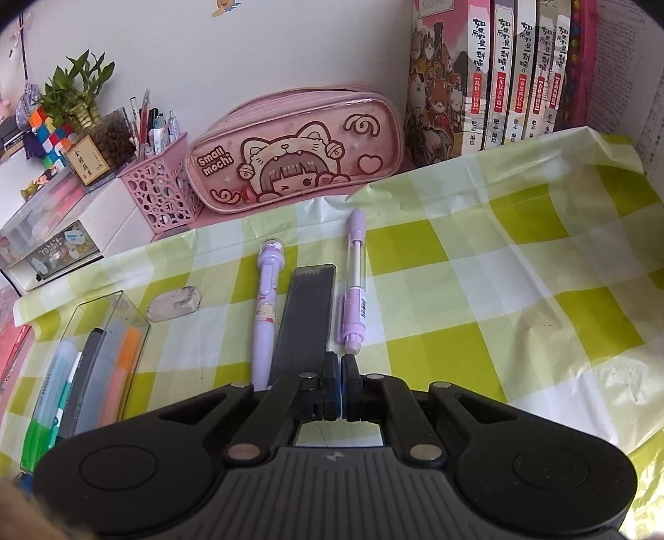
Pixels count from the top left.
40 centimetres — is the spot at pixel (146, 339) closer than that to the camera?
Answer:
Yes.
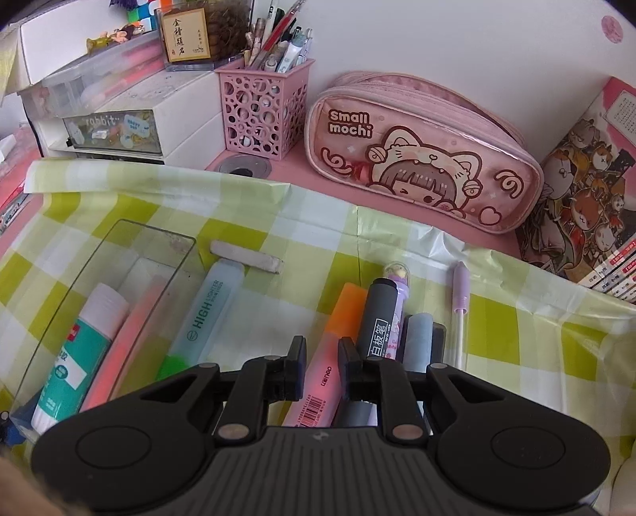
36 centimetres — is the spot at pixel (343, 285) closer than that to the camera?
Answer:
Yes.
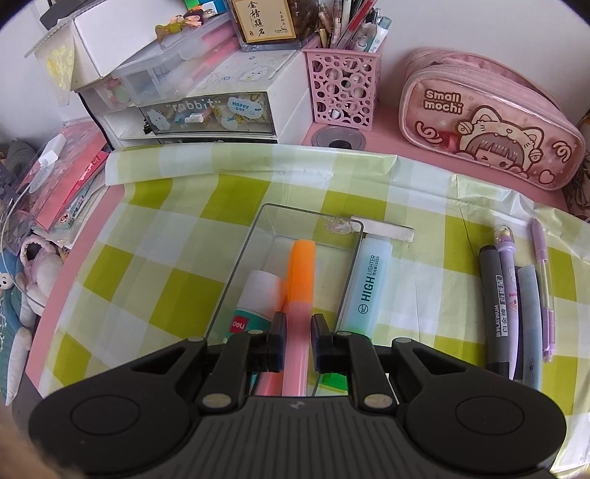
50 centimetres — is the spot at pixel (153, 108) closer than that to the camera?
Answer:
Yes.
